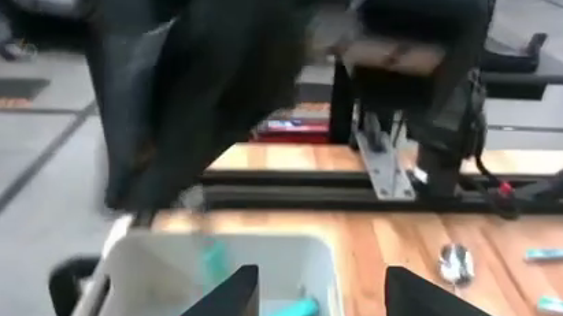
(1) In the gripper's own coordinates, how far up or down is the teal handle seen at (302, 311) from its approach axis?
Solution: down: 16.6 cm
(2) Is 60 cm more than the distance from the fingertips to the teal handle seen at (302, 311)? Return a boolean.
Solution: true
